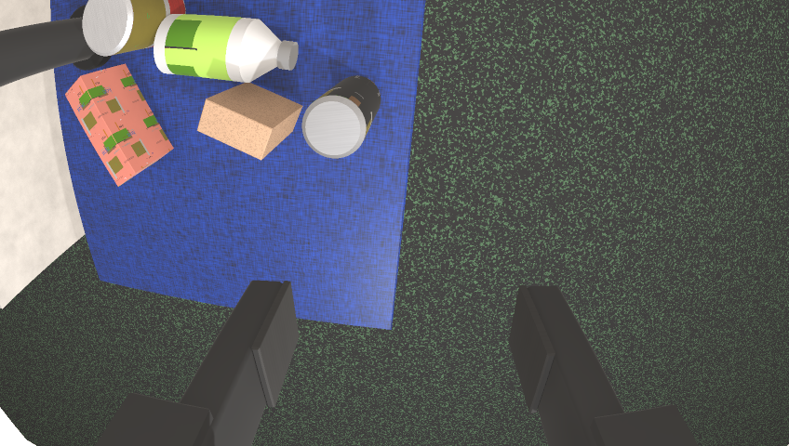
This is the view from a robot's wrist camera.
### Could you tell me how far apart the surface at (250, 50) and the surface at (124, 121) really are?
19.0 cm

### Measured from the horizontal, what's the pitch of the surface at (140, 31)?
90 deg

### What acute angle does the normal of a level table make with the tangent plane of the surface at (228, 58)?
81 deg

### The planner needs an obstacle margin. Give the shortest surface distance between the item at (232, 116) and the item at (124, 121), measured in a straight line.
11.5 cm

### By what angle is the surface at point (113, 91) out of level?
90 deg

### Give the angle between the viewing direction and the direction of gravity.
28 deg

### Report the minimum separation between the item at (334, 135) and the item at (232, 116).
3.6 cm

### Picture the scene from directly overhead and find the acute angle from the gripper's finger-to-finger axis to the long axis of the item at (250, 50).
11 deg

